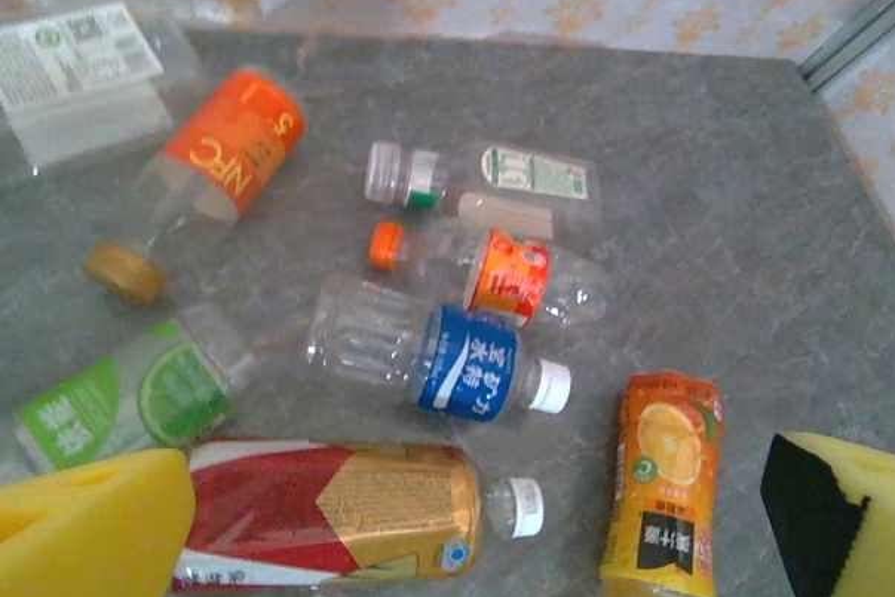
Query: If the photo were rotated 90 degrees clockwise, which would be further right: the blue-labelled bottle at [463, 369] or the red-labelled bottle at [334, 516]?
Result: The blue-labelled bottle
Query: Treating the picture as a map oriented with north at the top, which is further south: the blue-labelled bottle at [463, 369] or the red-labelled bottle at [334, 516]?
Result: The red-labelled bottle
